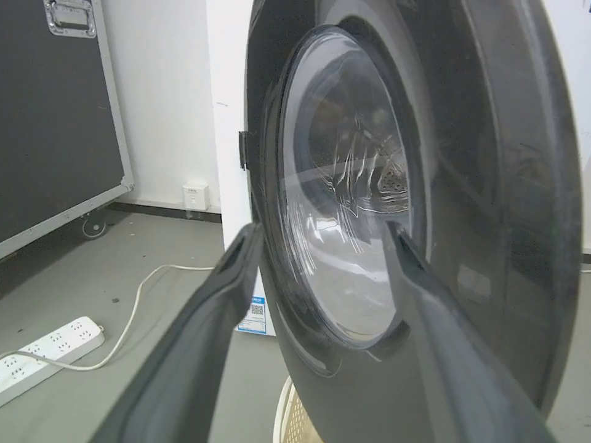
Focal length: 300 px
Prompt: What's the camera depth reading for the spot at pixel 157,313?
(a) 313 mm (b) 839 mm (c) 512 mm
Response: (b) 839 mm

Prompt: Judging by depth only, is the spot at pixel 89,347 nearer to the viewer than the spot at pixel 53,117?
(a) Yes (b) No
Response: (a) Yes

Prompt: How far is the spot at pixel 53,61 from where the picture was taken?
(a) 873 mm (b) 1743 mm (c) 618 mm (d) 1233 mm
Response: (a) 873 mm

